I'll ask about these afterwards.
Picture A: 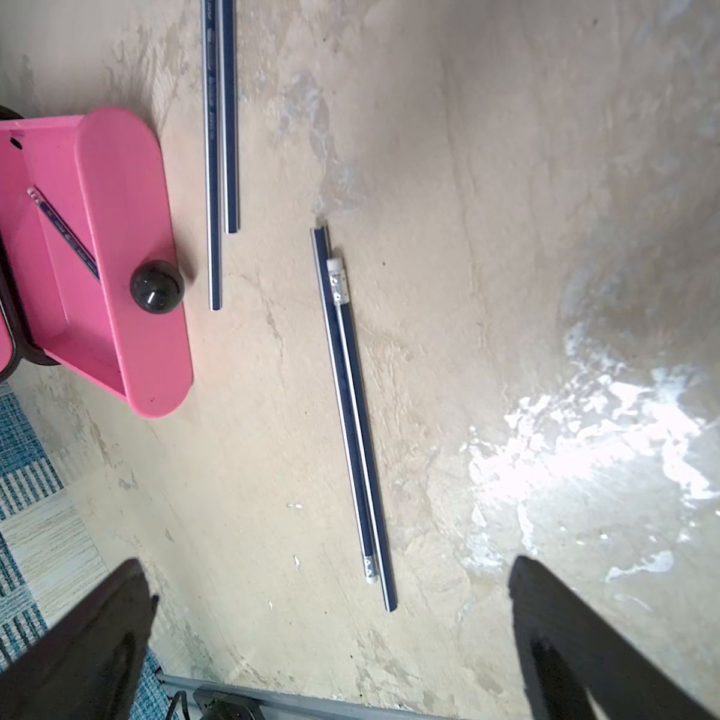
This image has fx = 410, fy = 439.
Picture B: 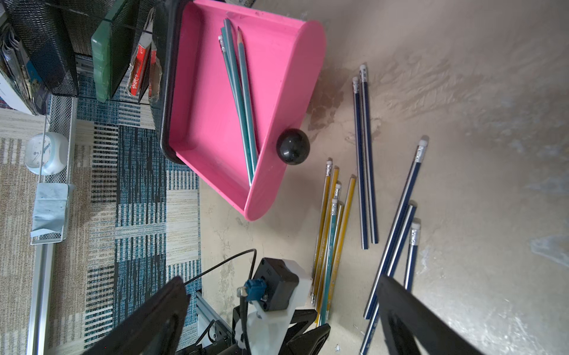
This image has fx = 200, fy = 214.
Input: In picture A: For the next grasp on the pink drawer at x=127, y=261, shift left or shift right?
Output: left
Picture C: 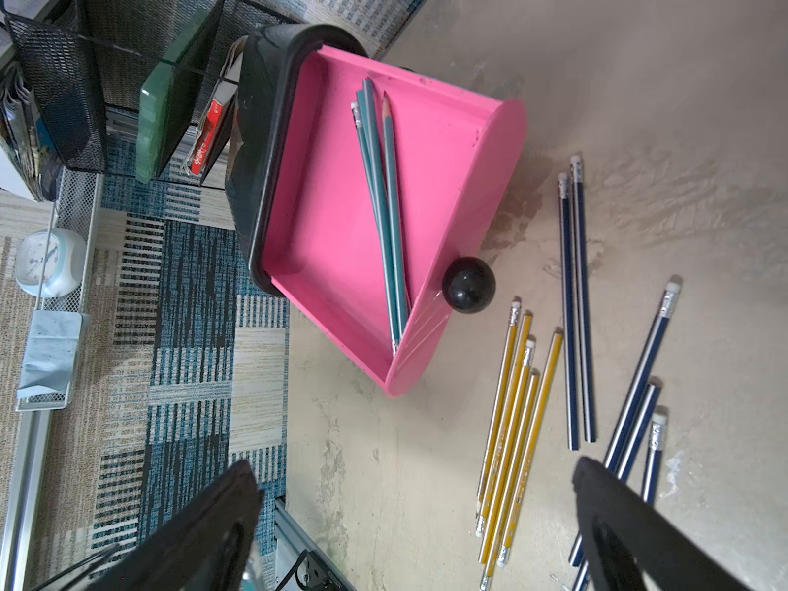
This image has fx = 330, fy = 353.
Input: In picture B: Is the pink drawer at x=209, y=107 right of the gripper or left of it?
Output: left
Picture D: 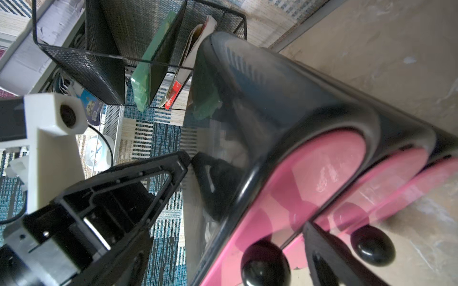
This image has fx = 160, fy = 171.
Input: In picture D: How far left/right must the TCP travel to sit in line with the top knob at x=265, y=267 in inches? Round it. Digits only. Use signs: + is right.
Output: 1
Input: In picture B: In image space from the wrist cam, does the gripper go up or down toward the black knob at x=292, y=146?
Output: up
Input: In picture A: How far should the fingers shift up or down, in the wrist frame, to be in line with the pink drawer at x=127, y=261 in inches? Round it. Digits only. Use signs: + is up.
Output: 1
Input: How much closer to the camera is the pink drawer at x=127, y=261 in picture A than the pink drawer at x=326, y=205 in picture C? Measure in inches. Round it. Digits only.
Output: 2
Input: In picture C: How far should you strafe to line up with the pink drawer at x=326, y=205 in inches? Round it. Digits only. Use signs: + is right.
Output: -3
